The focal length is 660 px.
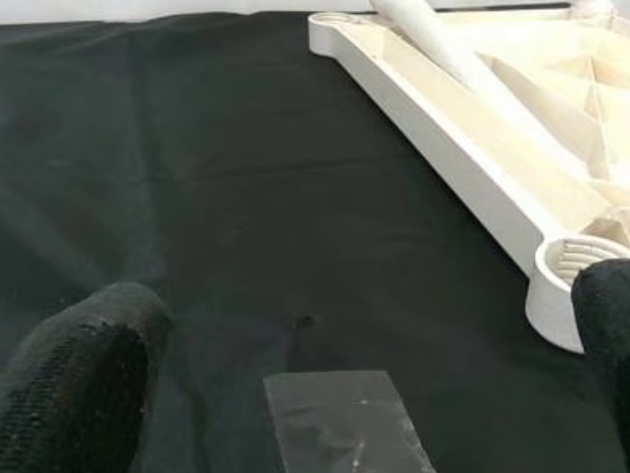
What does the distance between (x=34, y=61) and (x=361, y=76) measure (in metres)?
0.307

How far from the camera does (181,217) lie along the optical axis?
39.8cm

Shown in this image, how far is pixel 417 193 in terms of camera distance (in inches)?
16.65

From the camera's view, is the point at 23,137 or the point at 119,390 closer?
the point at 119,390

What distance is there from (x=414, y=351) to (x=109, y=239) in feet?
0.617

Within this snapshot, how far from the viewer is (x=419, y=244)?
0.377 meters

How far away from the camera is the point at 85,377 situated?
0.241 feet

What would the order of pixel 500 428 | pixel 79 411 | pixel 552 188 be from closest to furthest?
pixel 79 411 < pixel 500 428 < pixel 552 188

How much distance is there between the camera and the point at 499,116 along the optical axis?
0.399 meters

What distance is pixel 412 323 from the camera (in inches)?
12.53

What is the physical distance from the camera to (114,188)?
0.426 metres

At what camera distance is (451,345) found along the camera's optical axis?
0.997 feet

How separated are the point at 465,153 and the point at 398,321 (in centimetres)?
12.2

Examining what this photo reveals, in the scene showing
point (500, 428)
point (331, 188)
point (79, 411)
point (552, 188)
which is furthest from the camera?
point (331, 188)

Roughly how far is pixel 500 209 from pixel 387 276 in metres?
0.071

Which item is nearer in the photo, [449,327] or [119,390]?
[119,390]

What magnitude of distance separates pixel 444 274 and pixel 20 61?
46.3 centimetres

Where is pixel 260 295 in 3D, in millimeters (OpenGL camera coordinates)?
(-28, -31, -338)

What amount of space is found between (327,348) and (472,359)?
0.066 metres

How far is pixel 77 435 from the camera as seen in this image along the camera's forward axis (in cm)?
7.0

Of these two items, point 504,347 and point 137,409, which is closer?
point 137,409

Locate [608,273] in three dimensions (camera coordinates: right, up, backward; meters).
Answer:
(0.042, -0.005, -0.092)

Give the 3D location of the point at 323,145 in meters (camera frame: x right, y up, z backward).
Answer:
(0.006, 0.067, -0.480)
